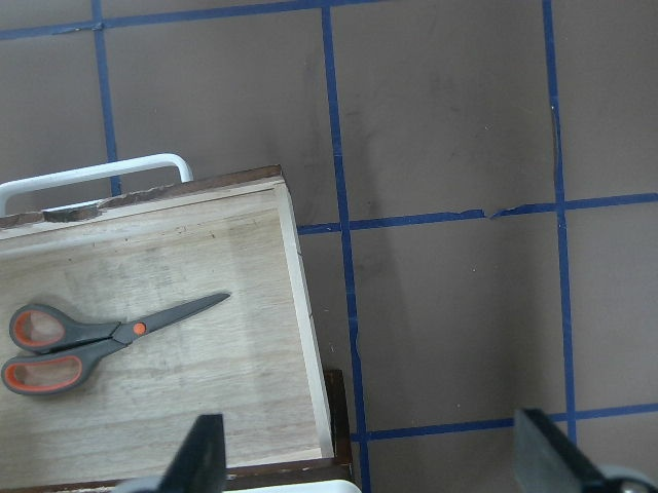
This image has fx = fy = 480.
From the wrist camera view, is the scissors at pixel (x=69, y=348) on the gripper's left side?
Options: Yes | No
Yes
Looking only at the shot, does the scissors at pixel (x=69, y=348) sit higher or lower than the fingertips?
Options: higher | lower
higher
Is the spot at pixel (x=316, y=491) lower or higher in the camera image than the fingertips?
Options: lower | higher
lower
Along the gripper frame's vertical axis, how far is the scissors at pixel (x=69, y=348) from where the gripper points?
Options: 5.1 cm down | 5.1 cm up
5.1 cm down
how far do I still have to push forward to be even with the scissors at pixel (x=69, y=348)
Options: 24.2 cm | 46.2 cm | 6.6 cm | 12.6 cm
24.2 cm
